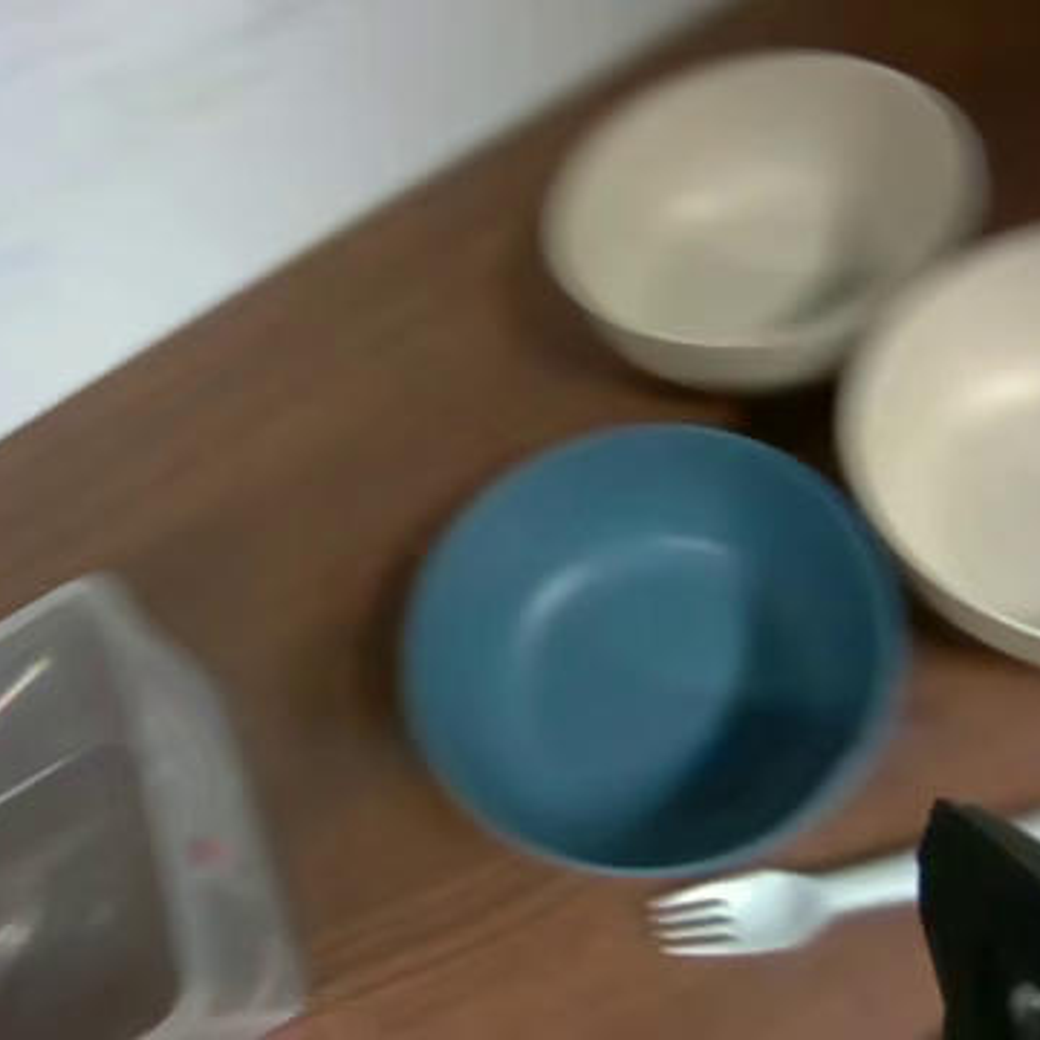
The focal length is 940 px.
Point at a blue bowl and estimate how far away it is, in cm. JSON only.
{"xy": [654, 654], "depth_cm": 38.8}
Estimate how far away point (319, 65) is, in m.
0.531
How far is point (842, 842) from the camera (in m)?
0.333
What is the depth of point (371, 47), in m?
0.535
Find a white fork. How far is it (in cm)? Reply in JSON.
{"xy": [758, 911], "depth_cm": 32.7}
